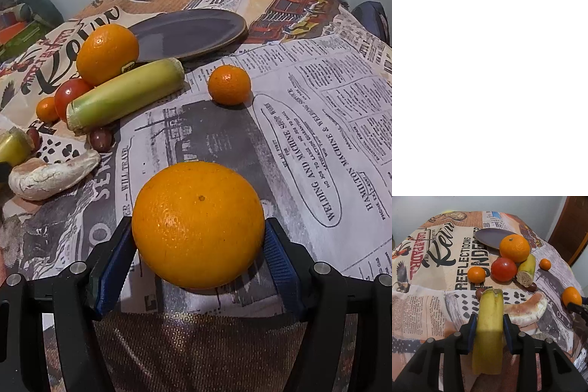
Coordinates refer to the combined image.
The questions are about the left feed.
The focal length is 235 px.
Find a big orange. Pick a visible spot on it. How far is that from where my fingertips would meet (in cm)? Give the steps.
Where the fingertips would meet: at (199, 229), depth ≈ 12.9 cm
Big orange: at (197, 224), depth ≈ 9.0 cm
Ahead = object depth − fingertip depth = 9.0 − 12.9 = -3.9 cm
Right of the fingertips ≈ -0.1 cm
Down from the fingertips ≈ -1.3 cm
Distance = √(ahead² + right² + down²) = √((-3.9)² + (-0.1)² + (-1.3)²) = 4.1 cm
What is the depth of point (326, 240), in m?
0.114
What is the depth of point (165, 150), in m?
0.172
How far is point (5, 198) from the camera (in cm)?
16.7
